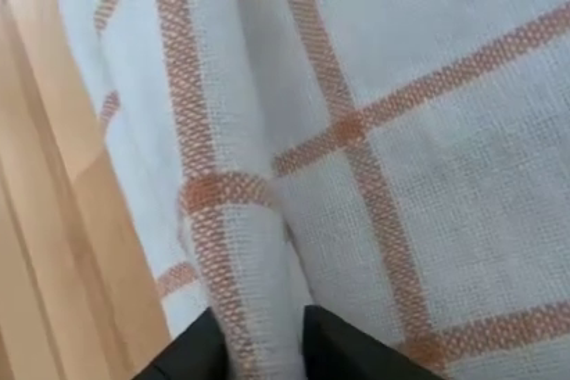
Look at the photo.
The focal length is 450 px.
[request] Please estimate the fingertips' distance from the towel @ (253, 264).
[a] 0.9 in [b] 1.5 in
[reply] a
